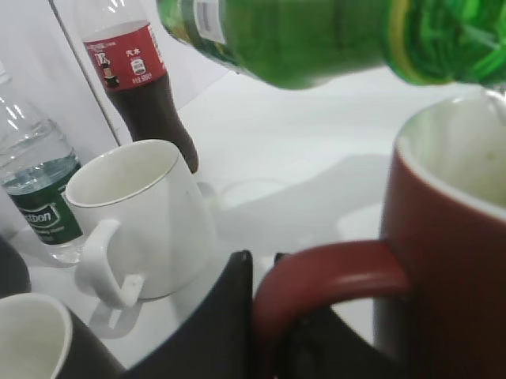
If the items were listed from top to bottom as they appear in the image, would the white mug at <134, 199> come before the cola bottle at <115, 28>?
no
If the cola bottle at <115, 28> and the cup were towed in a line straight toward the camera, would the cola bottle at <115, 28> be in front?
no
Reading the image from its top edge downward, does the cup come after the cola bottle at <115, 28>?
yes
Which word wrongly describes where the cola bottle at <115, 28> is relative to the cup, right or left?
right
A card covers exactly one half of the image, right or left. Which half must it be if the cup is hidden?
right
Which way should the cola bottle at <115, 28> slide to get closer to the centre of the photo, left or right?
right
